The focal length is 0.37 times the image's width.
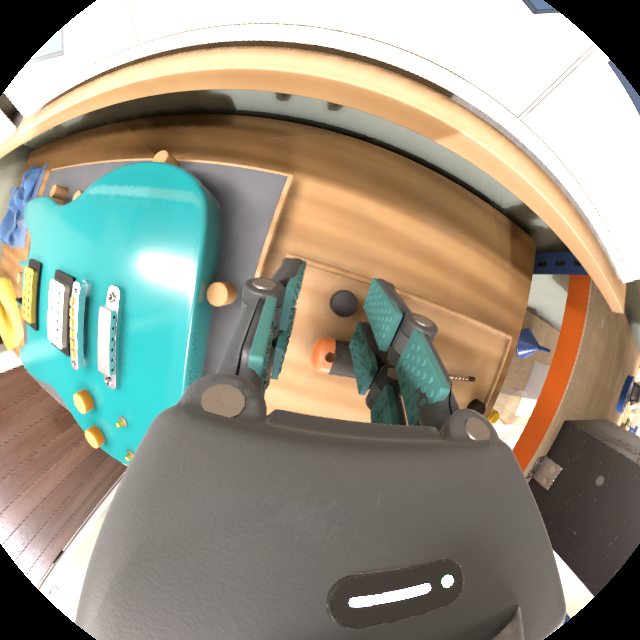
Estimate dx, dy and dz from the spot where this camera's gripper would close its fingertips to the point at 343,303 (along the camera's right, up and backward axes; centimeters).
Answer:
(1.5, 1.5, -7.8)

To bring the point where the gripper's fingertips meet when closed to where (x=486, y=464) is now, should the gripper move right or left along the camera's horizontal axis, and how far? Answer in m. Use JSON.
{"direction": "right", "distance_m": 0.027}

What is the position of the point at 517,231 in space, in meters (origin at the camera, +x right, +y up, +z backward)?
(0.277, 0.124, -0.232)

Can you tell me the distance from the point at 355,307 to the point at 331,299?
0.89 inches

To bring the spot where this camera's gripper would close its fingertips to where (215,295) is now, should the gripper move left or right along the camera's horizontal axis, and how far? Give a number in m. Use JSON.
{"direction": "left", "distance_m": 0.090}

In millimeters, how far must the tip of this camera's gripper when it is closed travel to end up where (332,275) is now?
97

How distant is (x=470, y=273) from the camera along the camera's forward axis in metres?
0.234

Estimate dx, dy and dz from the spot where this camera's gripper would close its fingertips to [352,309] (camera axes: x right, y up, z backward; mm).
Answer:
(23, 10, -79)

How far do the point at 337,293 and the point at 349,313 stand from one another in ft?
0.068

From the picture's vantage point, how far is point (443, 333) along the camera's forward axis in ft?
0.764

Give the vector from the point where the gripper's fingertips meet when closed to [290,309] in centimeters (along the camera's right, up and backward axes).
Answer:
(-1.8, 0.5, 3.4)

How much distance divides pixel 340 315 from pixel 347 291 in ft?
0.073

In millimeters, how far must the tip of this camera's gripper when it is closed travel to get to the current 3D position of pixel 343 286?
97

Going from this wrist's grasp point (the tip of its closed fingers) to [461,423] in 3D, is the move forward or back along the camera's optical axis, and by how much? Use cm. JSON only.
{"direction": "back", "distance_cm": 8.5}

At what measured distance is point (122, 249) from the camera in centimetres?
14.8

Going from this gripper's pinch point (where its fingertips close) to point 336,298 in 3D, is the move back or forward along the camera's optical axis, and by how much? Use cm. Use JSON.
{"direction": "forward", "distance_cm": 7.7}

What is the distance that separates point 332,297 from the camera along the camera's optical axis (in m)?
0.208

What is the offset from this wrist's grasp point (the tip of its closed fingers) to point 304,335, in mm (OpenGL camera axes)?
(-20, -14, -94)

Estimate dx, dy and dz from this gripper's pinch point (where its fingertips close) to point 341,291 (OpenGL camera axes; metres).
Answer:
(0.013, 0.026, -0.076)

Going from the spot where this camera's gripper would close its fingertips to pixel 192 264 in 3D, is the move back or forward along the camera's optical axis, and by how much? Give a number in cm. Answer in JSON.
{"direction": "forward", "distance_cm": 2.7}
